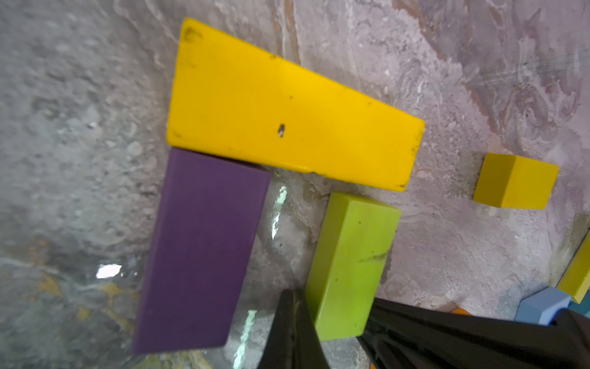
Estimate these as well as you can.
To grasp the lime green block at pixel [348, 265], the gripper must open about 0.032 metres.
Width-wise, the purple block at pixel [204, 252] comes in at 0.028 metres.
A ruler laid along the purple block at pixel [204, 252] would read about 0.059 metres.
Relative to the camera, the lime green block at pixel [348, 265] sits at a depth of 0.086 metres.
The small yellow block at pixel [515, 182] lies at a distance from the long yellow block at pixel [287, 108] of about 0.148 metres.
